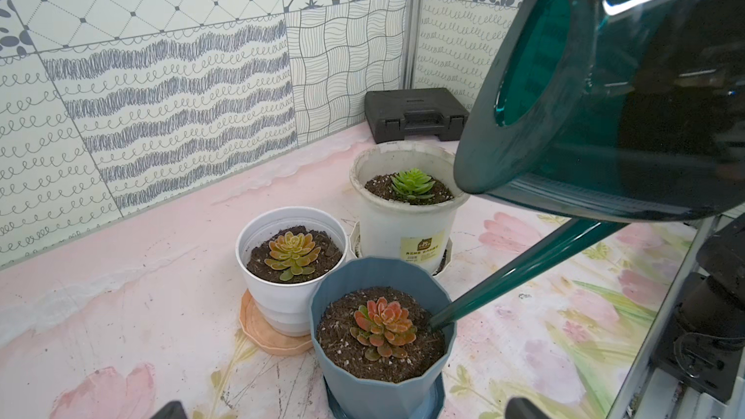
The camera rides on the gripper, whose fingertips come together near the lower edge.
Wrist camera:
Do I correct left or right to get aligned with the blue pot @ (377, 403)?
right
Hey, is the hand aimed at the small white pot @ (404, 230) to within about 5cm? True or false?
false
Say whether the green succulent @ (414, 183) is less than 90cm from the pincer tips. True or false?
true
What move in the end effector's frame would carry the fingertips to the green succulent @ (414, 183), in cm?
right 9.4, then down 6.7, then forward 38.0
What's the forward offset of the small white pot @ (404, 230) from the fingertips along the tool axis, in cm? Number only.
31.9
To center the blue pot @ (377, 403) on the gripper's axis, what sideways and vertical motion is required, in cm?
right 2.6, then down 16.3
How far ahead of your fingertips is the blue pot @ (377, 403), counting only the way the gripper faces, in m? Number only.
0.128
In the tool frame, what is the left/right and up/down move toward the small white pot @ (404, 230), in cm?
right 7.3, then down 10.6
